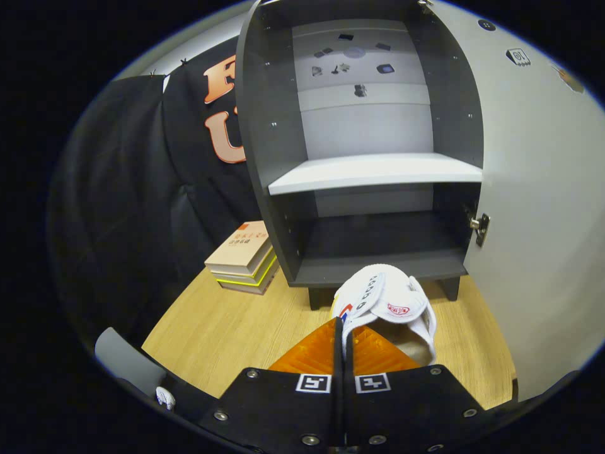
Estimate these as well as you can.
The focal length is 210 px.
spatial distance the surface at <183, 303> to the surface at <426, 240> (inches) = 28
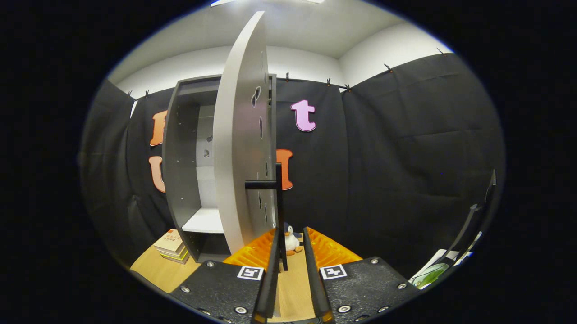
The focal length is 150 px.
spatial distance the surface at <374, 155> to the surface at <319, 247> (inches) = 39
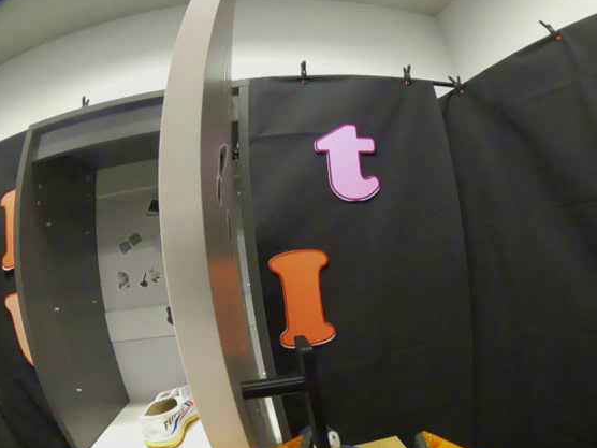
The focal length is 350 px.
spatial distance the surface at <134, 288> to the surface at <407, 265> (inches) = 29
